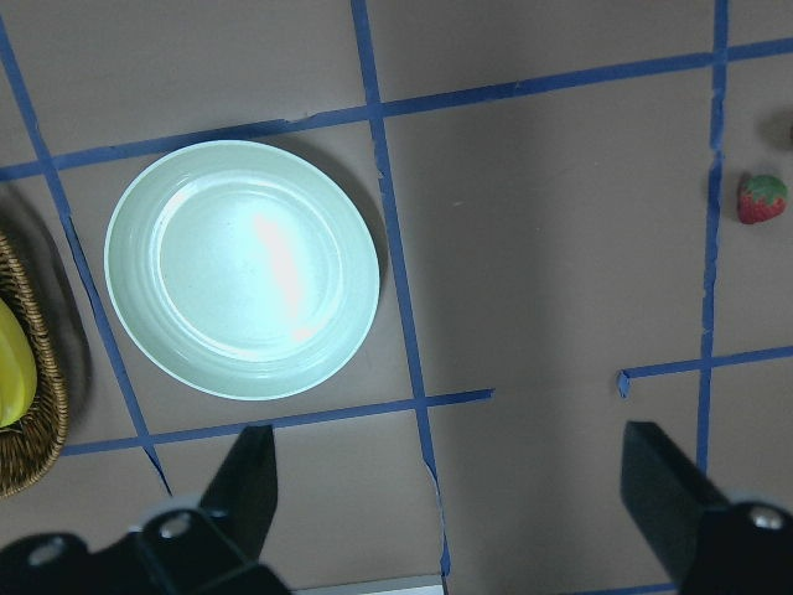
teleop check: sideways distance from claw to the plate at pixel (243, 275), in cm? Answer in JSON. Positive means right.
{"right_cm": -14.1}
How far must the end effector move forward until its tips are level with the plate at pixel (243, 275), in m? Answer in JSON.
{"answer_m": 0.280}
